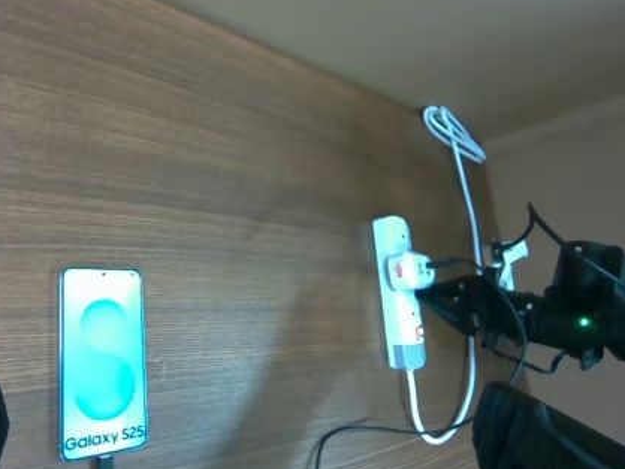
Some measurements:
Input: Roughly how long would you say the phone is?
Output: Roughly 14.2 cm.
Input: How wide should I open the fingers to get around the phone?
Output: Roughly 6.8 cm.
